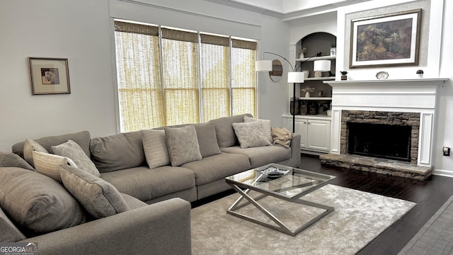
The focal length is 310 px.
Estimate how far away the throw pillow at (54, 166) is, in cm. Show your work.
Endpoints: (32, 156), (77, 167)
True span ≈ 32.0 cm
Span in the image = √((77 − 32)² + (167 − 156)²) = 46 px
Distance = focal length × true span / span in the image = 310 × 32.0 / 46 = 215.7 cm
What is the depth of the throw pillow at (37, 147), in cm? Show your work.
Endpoints: (27, 139), (34, 167)
True span ≈ 25.3 cm
Span in the image = √((34 − 27)² + (167 − 139)²) = 29 px
Distance = focal length × true span / span in the image = 310 × 25.3 / 29 = 270.4 cm
